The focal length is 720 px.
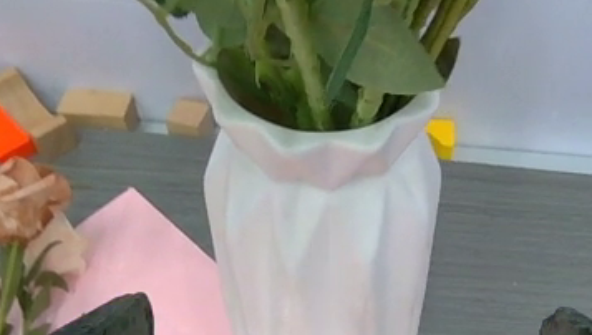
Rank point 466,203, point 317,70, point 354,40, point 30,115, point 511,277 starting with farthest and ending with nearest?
point 30,115 → point 466,203 → point 511,277 → point 317,70 → point 354,40

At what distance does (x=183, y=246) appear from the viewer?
455 mm

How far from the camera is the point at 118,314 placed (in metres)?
0.137

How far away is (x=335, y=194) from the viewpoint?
20.3cm

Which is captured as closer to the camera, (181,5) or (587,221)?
(181,5)

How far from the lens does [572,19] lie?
0.442 m

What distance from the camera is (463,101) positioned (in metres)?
0.501

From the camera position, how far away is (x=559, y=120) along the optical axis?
50.0cm

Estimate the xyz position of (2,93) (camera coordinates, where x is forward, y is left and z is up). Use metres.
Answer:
(0.532, 0.206, 0.051)

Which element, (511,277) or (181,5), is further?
(511,277)

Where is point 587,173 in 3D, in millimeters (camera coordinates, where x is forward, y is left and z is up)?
(488, -204, -4)

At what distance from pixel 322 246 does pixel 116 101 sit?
36.0 cm

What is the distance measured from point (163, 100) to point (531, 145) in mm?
272

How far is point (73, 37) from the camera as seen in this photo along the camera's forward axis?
20.26 inches

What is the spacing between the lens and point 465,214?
1.529ft

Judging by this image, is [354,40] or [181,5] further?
[181,5]

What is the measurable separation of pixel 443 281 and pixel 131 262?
0.193m

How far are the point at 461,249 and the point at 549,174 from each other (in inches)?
3.73

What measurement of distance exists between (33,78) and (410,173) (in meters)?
0.405

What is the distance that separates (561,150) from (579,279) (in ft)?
0.408

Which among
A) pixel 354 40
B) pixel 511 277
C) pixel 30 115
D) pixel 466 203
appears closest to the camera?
pixel 354 40

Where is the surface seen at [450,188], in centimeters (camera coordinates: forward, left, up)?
(48.1, -10.5, -1.4)

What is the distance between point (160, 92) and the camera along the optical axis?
53.8 cm
